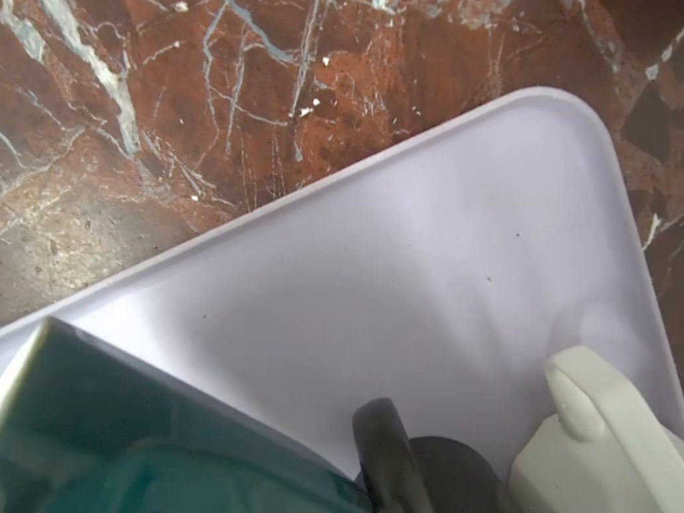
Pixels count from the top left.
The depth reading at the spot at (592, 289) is 19.8 cm.
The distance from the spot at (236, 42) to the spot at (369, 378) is 14.2 cm.
